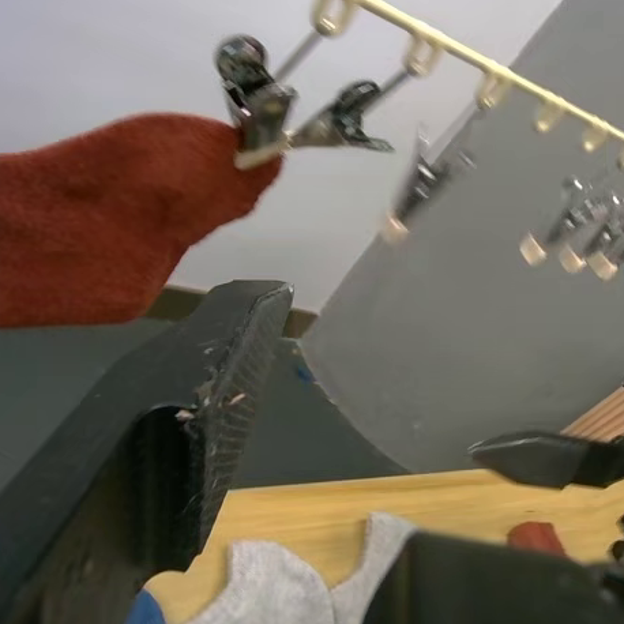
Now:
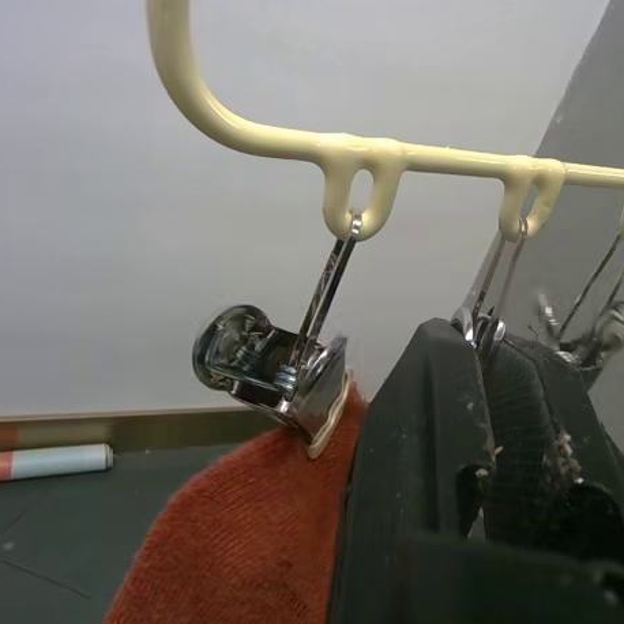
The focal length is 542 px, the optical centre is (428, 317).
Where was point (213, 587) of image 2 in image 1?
moved
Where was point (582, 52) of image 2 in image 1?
[525, 26]
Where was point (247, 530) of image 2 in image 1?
moved
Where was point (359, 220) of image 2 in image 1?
moved
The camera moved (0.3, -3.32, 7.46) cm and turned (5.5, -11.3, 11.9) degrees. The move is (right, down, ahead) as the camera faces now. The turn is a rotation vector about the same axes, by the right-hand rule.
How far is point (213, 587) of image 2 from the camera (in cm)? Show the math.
In image 1: it moved, so can't triangulate
Depth ≈ 10.8 cm
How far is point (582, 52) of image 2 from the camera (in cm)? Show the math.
In image 1: (525, 26)
Lens distortion: small
Corrected for the turn = (525, 26) rotated by (-5.5, 11.3, -11.9) degrees = (574, 54)
Parallax in x = 574 - 582 = -8 px, too small to triangulate
Depth ≈ 92.5 cm
